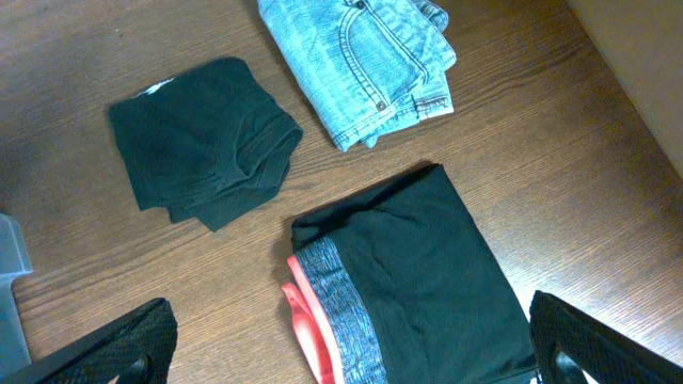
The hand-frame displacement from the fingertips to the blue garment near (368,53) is 2.9 cm right, 5.2 cm up and 30.5 cm forward.
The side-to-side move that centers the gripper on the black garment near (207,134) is 13.0 cm left.
